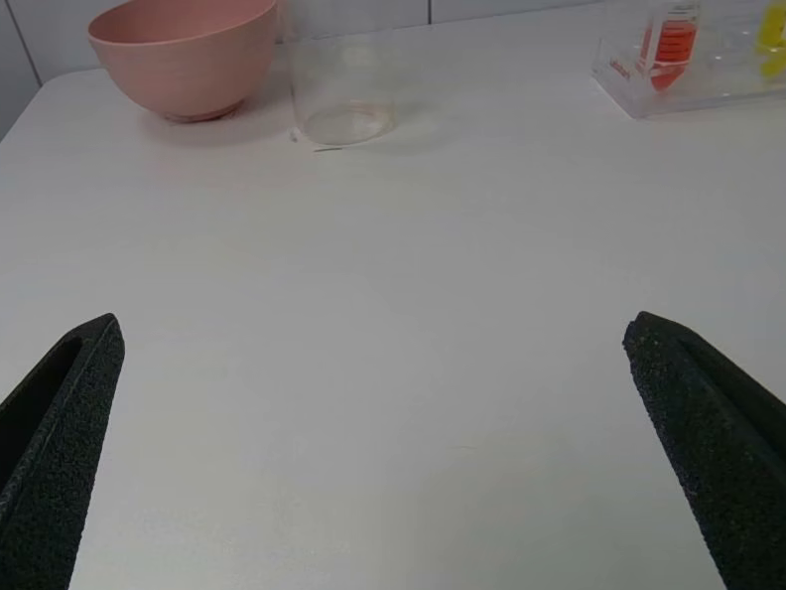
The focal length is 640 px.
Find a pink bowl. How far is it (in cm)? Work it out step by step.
Pixel: (182, 48)
Edge pixels: (100, 61), (270, 61)
Apparent span = 270 - 100 = 170 px
Actual span ~ 12.5 cm
Distance from the camera = focal length * actual span / apparent span = 640 * 12.5 / 170 = 47.1 cm
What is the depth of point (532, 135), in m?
0.43
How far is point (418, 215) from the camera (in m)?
0.38
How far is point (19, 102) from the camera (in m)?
0.67
